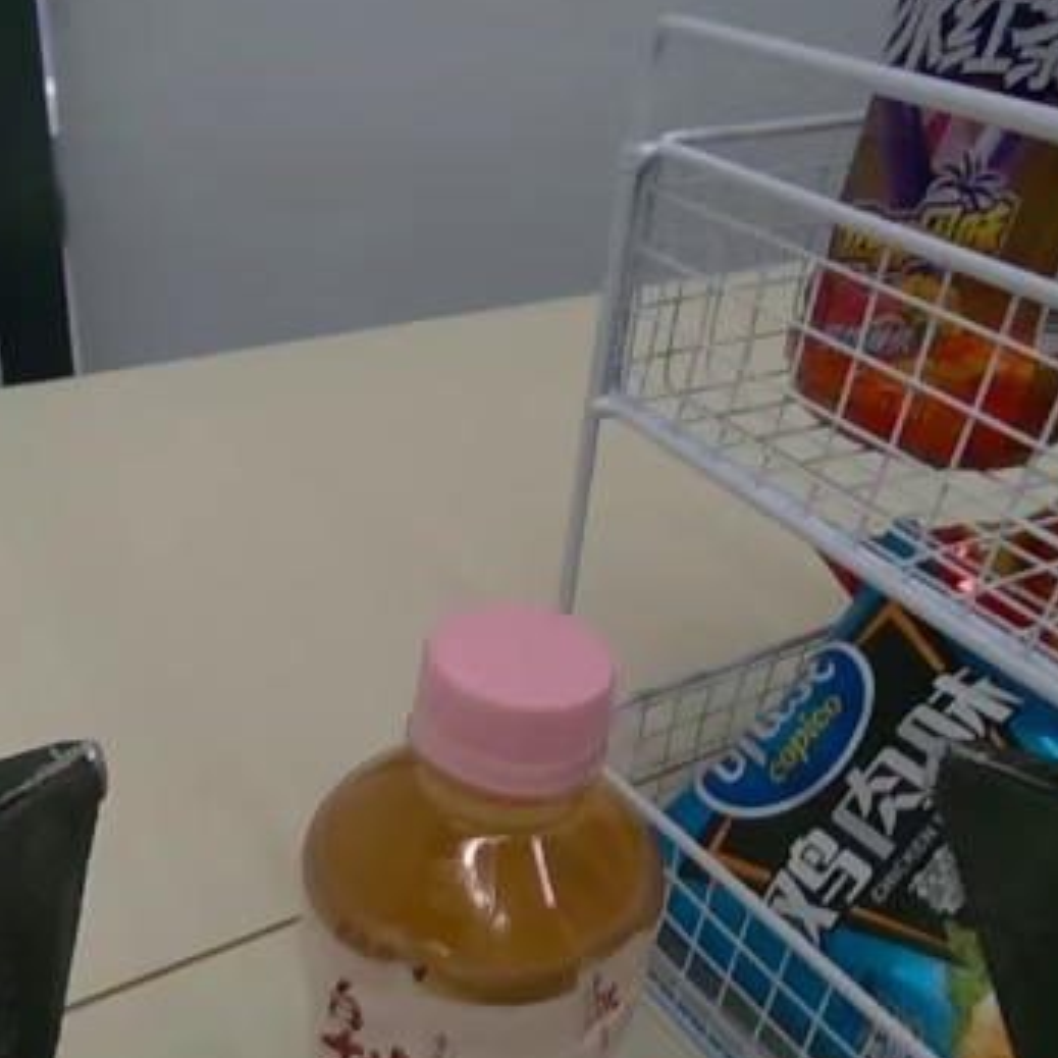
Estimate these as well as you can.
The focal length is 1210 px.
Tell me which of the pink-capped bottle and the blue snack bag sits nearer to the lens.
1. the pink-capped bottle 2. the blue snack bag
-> 1.
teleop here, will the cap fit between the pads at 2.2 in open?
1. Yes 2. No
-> 1.
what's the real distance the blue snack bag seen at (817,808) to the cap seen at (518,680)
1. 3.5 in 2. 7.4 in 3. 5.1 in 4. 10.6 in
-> 3.
